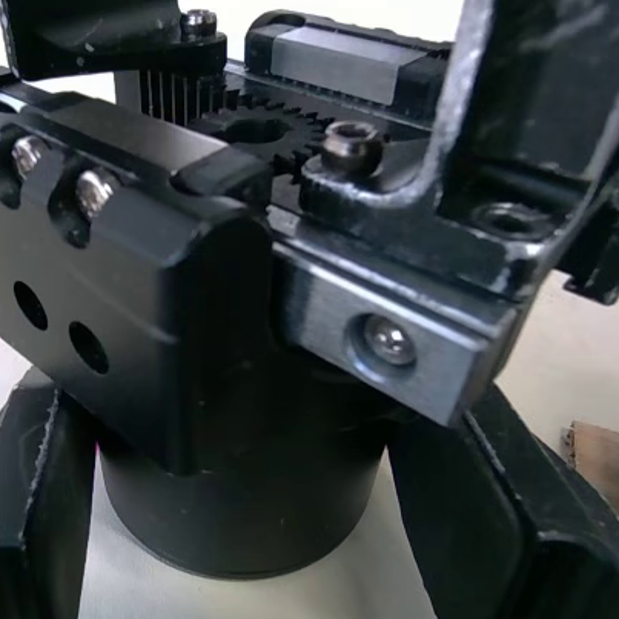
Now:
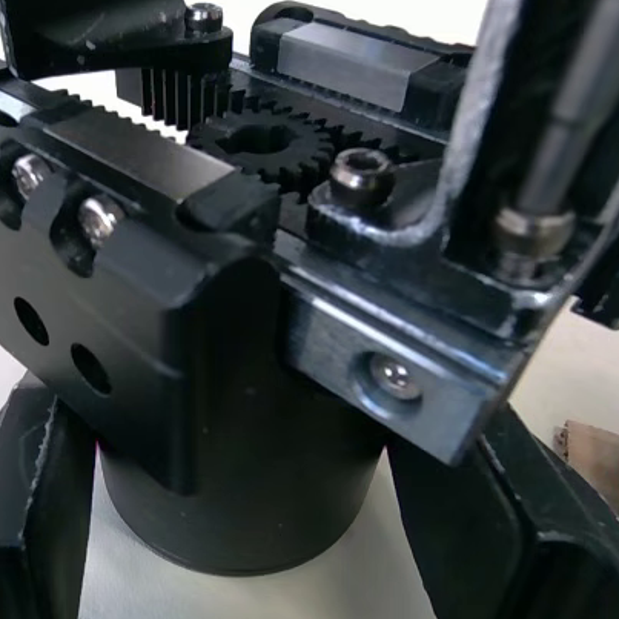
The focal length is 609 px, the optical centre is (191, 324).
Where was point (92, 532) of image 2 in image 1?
[93, 535]
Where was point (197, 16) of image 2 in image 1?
[192, 20]
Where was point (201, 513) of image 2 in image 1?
[203, 516]
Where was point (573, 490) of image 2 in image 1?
on the gripper
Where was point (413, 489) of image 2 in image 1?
on the gripper
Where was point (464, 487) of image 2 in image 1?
on the gripper
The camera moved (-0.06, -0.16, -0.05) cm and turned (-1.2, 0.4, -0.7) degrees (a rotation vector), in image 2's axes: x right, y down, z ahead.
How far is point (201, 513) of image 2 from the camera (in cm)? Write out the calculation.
Same point in image 1: (203, 516)
Lens distortion: small
With the camera's turn undone = (203, 516) rotated by (1.2, -0.4, 0.7) degrees = (196, 502)
Disparity in y = 502 - 513 = -11 px
Pixels from centre = 502 - 324 = 178 px
Depth = (focal length * move down - pixels from centre * move ahead) / disparity = (609 * (-0.16) - 178 * (-0.05)) / (-11) = (-97.44 - (-8.9)) / (-11) = -88.54 / (-11) = 8.0 cm
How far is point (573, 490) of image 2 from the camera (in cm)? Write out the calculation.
Same point in image 1: it moves with the camera, so can't triangulate
Estimated depth: about 6.2 cm
